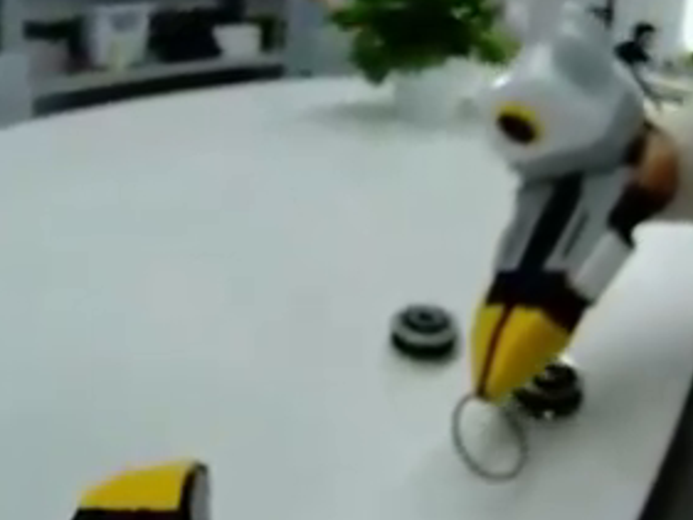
Input: Tell which is farther away: the surface at (102,70) or the surface at (139,230).
Output: the surface at (102,70)
Input: The surface at (499,168) from the surface at (102,70), distance in mm?
Output: Approximately 2070 millimetres.
Input: Quick one: depth of the surface at (245,11) in mm?
Output: Its depth is about 2867 millimetres.
Input: Estimate how far from the lens the surface at (55,72) is. In mm, please.
Output: I'd estimate 2253 millimetres.
Input: Give the range difference of the surface at (329,181) relative to the surface at (260,269). In mm, please.
Output: The gap is 204 millimetres.
Input: how far the surface at (329,181) from the surface at (139,230)
In mm, please.
Output: 242 millimetres
